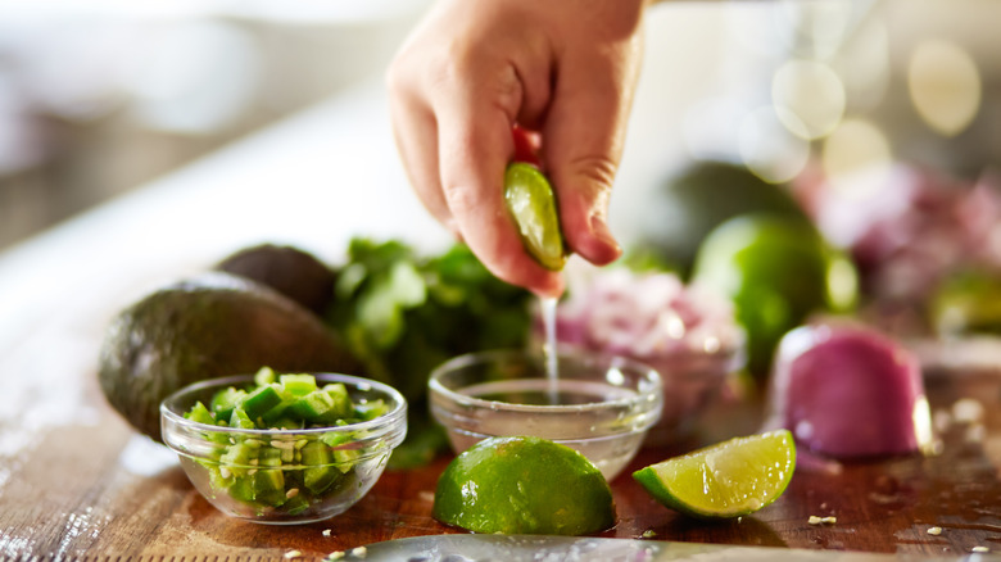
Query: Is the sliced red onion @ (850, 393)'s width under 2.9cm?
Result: No.
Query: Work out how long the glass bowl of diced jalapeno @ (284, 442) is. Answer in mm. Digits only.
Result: 72
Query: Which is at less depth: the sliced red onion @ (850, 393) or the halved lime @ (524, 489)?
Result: halved lime
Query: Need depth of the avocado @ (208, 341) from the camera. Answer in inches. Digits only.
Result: 20.8
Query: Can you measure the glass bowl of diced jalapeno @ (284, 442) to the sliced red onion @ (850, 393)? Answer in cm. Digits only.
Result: 22.6
